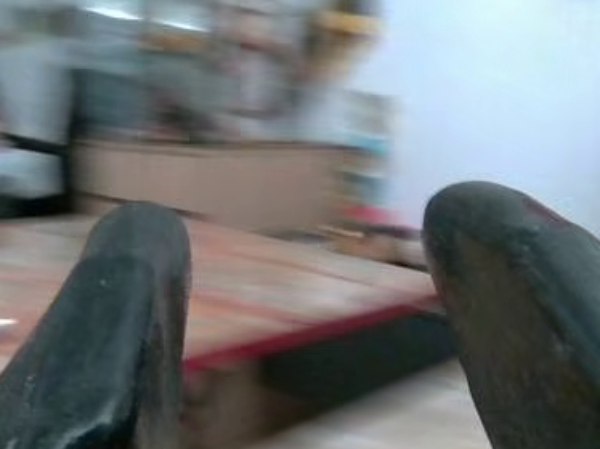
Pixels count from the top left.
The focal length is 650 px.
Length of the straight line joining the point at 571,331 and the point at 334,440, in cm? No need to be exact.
49 cm
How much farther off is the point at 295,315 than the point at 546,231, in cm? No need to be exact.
82 cm
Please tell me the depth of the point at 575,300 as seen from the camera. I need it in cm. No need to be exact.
7 cm
